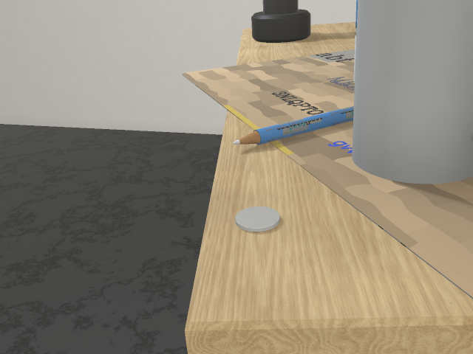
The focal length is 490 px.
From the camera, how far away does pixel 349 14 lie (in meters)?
2.605

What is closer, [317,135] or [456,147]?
[456,147]

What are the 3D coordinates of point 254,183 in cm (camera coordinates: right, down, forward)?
(0.9, 0.3, 25.4)

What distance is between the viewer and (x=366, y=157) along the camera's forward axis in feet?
0.833

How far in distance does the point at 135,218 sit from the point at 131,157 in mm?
776

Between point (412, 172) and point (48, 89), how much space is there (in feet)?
11.581

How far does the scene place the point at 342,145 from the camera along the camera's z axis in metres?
0.294

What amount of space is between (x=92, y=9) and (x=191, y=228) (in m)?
1.770

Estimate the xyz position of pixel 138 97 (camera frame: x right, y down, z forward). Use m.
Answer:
(-0.649, -0.526, 3.219)

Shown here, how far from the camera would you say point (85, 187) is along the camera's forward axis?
99.25 inches

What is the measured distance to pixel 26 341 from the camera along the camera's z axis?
1500 millimetres

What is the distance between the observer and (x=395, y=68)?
0.735 ft

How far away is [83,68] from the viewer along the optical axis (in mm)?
3259

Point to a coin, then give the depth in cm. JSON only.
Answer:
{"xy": [257, 219], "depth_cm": 21.5}

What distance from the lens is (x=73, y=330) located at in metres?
1.535

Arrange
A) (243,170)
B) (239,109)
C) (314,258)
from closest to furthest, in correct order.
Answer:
(314,258) → (243,170) → (239,109)

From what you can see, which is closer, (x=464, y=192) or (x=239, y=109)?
(x=464, y=192)

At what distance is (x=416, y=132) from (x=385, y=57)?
3.8cm
